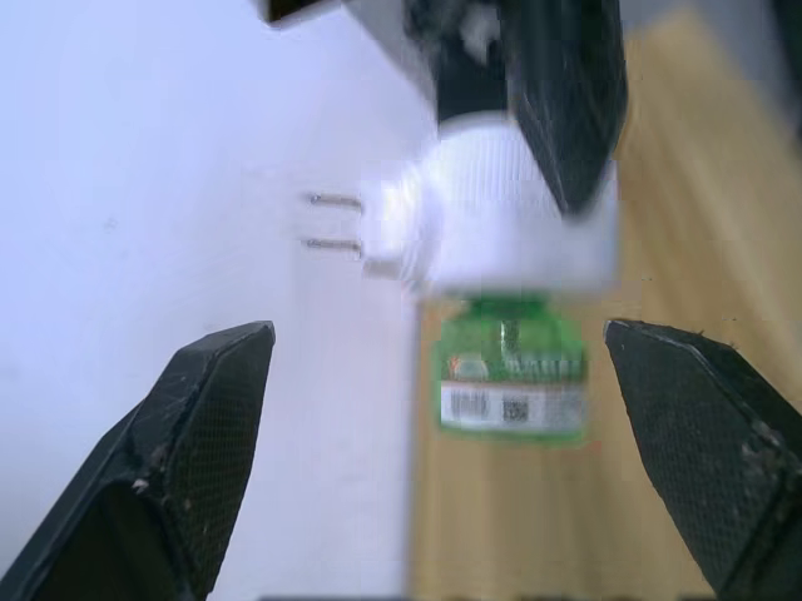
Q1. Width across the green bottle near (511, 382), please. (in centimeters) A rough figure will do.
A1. Roughly 3 cm

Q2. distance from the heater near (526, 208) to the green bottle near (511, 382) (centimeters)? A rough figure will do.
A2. Roughly 4 cm

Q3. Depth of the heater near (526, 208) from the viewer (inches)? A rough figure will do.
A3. Roughly 4 in

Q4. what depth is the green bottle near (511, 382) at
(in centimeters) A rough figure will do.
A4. Roughly 11 cm

